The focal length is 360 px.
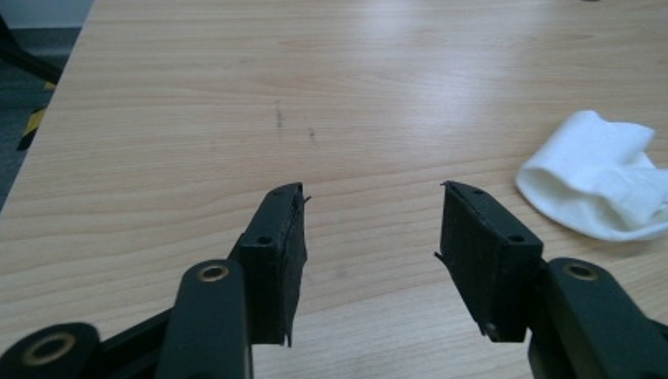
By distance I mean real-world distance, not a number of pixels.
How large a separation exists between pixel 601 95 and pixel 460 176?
178 mm

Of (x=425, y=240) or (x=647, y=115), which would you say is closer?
(x=425, y=240)

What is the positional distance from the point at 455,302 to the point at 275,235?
130 millimetres

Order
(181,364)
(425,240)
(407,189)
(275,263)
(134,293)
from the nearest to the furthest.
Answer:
(181,364)
(275,263)
(134,293)
(425,240)
(407,189)

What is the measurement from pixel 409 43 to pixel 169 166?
0.233 meters

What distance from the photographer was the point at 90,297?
0.162m

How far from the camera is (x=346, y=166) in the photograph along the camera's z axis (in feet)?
0.738

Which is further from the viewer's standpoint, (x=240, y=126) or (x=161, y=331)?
(x=240, y=126)

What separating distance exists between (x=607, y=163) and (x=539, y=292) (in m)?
0.202

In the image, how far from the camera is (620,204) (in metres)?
0.195

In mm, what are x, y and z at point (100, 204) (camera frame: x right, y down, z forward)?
(-126, 8, 193)

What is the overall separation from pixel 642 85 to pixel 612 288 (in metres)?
0.357

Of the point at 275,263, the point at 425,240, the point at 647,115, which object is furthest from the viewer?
the point at 647,115

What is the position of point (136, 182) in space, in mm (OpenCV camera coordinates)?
(-112, -4, 204)

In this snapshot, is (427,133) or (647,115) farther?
(647,115)

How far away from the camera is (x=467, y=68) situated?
0.308 m

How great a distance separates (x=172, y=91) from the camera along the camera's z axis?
256 mm

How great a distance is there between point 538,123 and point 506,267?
0.785 ft

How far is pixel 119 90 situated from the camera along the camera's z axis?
0.254m

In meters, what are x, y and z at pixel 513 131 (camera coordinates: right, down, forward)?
(0.131, -0.042, 0.260)

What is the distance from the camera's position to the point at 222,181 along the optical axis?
21.0cm

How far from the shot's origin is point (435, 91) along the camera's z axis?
0.927 ft

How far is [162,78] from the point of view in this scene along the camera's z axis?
0.871 feet
